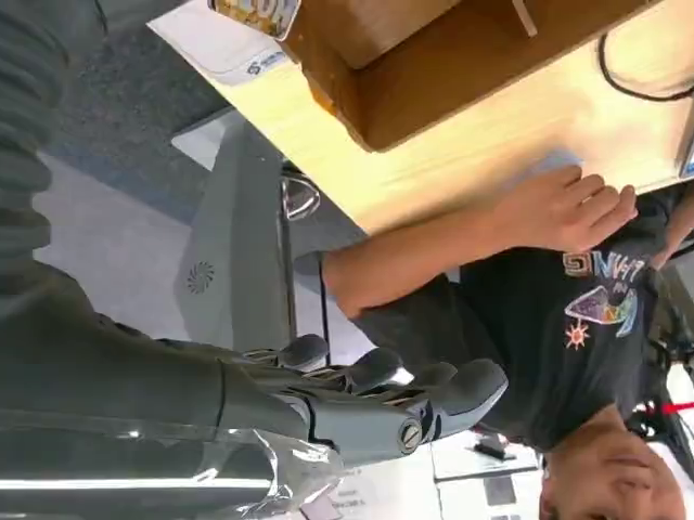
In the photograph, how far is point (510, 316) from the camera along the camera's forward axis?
66.8 centimetres

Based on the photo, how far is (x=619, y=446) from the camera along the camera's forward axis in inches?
23.66

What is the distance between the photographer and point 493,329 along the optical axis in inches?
26.50

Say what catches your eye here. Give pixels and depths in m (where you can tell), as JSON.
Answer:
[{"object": "seated person", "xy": [553, 282], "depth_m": 0.662}, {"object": "card", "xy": [255, 13]}]

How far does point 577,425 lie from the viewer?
0.647m

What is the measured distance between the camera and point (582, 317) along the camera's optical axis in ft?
2.145

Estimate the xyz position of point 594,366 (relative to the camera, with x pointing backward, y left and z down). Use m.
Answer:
(-0.651, -0.352, 0.152)

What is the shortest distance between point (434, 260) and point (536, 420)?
294mm

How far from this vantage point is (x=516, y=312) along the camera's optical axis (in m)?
0.666

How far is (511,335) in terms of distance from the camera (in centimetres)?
66.3

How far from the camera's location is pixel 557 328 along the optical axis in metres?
0.650

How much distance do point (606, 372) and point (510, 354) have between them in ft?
0.464

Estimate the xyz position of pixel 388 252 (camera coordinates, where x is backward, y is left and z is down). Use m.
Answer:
(-0.593, -0.053, -0.009)
